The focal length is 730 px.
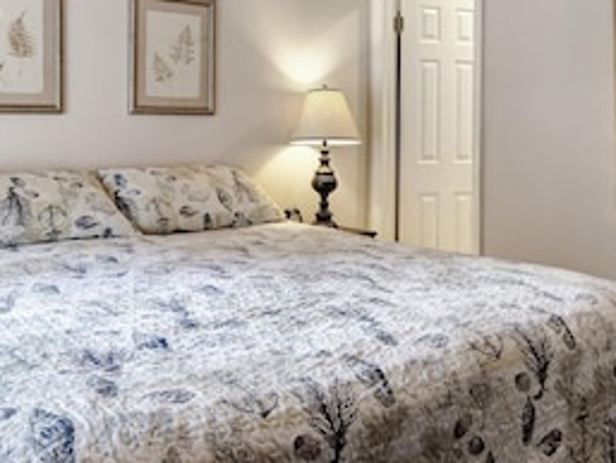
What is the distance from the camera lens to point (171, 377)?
1.27m

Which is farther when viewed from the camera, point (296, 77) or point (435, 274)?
point (296, 77)

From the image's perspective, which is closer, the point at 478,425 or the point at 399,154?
the point at 478,425

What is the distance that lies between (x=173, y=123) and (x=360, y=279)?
1.71 meters

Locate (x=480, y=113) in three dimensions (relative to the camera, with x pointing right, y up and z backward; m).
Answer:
(0.84, 0.60, -3.70)

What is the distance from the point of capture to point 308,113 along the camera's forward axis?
3671 mm

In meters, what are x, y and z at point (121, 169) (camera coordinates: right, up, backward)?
(-0.82, 0.28, -3.11)

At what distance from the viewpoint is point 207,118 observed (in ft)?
11.6

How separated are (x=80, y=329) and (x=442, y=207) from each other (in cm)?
319

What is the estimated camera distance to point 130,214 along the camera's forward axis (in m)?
2.95

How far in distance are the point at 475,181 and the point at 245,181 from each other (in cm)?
120

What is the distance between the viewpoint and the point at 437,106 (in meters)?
4.33

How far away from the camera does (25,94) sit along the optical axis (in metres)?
2.90

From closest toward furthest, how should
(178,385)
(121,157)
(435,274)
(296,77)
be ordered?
(178,385) < (435,274) < (121,157) < (296,77)

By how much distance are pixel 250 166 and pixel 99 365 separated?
2520 millimetres

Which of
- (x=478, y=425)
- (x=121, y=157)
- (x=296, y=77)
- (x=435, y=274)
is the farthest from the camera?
(x=296, y=77)

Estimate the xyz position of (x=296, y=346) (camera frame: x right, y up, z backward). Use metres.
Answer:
(-0.03, -0.21, -1.46)

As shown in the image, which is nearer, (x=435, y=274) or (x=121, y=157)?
(x=435, y=274)

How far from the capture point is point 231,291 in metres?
1.88

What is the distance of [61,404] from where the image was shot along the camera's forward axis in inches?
44.6

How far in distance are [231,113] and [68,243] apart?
134 cm

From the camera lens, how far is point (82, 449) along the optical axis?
1.03 metres

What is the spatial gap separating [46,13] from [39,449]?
237cm
